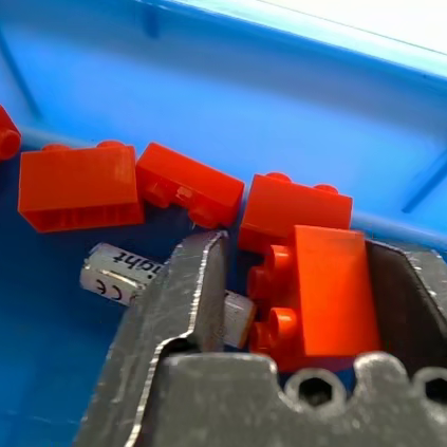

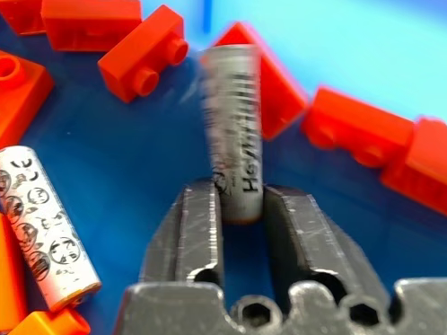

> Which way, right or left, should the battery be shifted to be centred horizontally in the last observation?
right
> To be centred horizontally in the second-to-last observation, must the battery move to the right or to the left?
right
